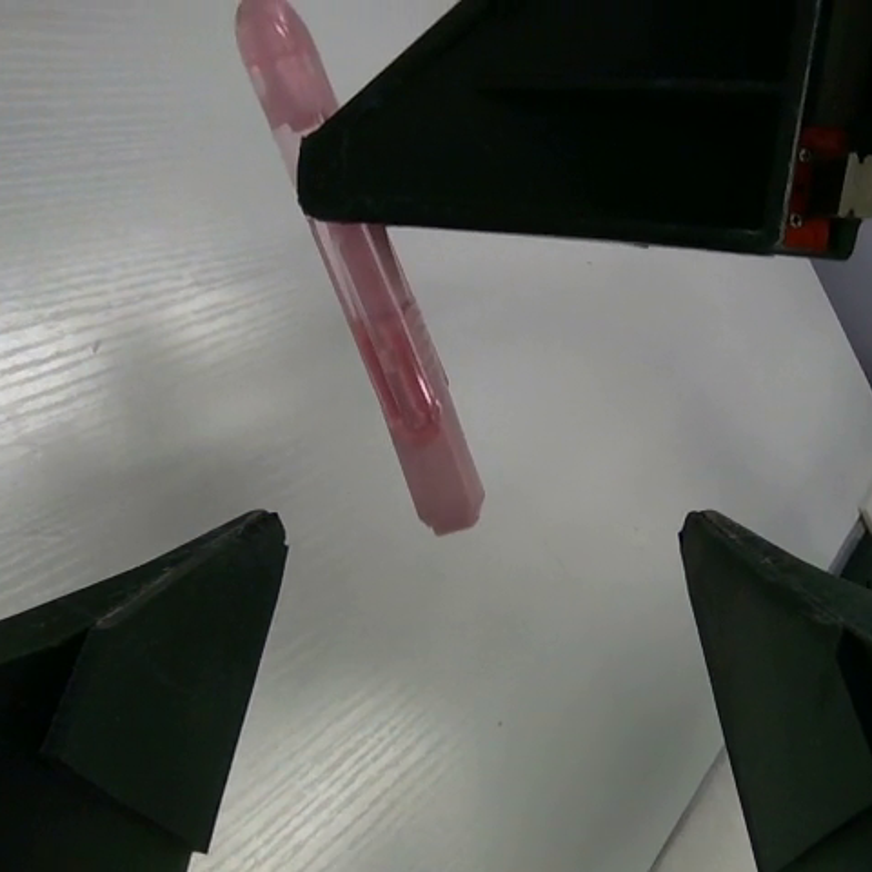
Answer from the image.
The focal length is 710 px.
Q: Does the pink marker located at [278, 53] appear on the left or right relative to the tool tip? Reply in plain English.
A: Relative to the gripper, the pink marker located at [278, 53] is on the left.
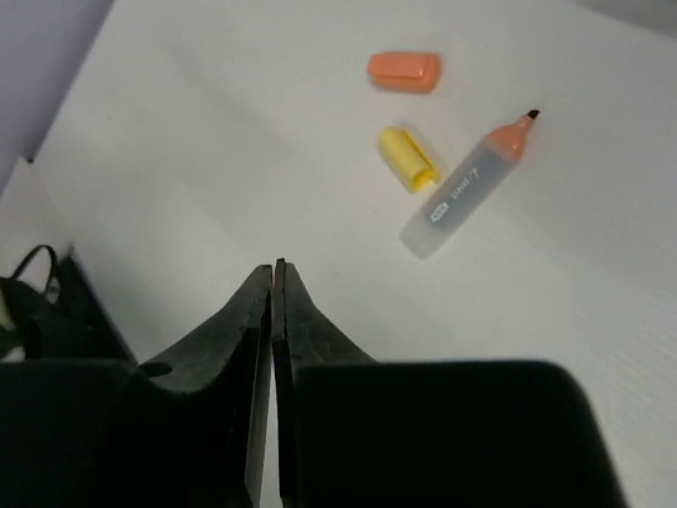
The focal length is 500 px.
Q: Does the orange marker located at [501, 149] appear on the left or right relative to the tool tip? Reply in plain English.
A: Relative to the gripper, the orange marker located at [501, 149] is on the right.
